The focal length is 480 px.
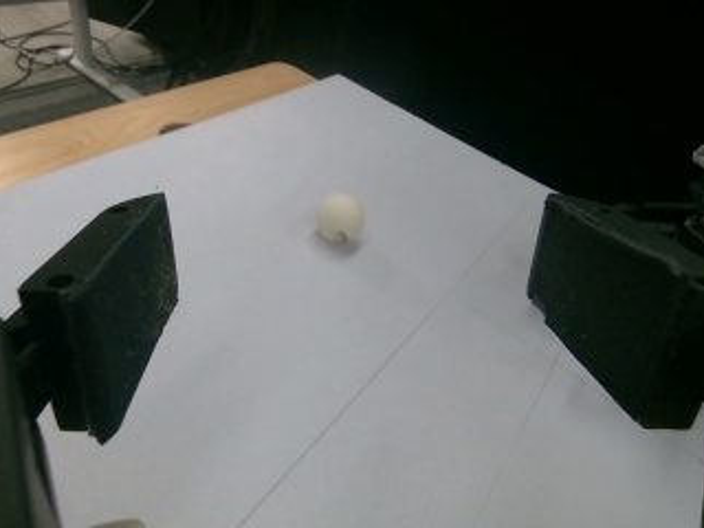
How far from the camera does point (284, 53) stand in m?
1.577

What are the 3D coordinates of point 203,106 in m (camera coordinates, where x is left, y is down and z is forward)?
(0.176, -0.186, 0.552)

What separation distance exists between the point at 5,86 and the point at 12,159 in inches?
66.14

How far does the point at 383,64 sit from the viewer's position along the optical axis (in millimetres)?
1425

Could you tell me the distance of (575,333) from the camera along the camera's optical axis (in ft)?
0.316

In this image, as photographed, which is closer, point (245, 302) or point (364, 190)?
point (245, 302)

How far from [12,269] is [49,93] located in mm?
1789

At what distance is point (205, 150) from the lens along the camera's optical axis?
0.448 meters

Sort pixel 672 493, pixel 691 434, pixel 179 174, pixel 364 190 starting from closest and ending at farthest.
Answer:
pixel 672 493 → pixel 691 434 → pixel 179 174 → pixel 364 190

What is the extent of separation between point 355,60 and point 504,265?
1254 mm

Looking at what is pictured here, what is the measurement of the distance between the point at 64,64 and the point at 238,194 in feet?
6.370

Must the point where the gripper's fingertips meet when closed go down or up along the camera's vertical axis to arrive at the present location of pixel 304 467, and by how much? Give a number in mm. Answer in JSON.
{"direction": "down", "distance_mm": 114}

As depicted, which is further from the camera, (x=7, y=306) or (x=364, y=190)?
(x=364, y=190)

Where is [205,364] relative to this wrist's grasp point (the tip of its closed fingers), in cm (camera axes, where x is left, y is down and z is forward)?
(8.7, 6.5, 17.6)

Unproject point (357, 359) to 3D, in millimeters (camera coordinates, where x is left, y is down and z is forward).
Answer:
(-3, 63, 317)

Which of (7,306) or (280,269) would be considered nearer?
(7,306)

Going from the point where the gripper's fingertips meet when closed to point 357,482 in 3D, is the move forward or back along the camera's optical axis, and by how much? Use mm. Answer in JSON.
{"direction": "forward", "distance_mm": 150}

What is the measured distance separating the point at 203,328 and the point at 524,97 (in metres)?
1.068

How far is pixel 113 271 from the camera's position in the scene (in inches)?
3.01

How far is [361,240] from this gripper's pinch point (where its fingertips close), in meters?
0.300

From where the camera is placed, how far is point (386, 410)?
0.968ft

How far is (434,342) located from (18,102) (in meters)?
1.887

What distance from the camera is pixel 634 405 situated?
0.271 feet

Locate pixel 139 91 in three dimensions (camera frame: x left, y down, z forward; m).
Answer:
(0.842, -0.685, 1.835)

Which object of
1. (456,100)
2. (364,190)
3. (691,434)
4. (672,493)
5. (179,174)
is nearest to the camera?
(672,493)

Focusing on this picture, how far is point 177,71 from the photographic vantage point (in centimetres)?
199.5

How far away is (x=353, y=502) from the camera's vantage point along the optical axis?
0.818 ft
